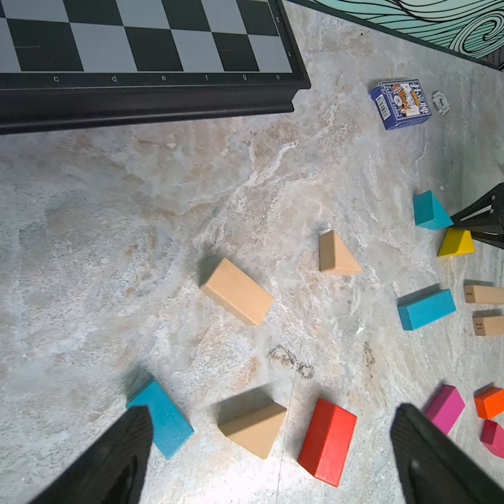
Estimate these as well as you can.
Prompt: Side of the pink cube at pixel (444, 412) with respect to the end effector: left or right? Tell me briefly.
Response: right

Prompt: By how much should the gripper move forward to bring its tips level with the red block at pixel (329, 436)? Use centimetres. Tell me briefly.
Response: 9.9 centimetres in the pointing direction.

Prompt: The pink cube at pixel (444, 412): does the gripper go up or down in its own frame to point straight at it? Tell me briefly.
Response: The gripper should go down.

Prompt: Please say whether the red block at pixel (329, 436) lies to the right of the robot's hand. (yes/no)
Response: yes

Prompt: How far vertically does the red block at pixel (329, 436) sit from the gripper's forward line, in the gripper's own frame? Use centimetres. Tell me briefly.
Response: 16.5 centimetres down relative to the gripper axis.

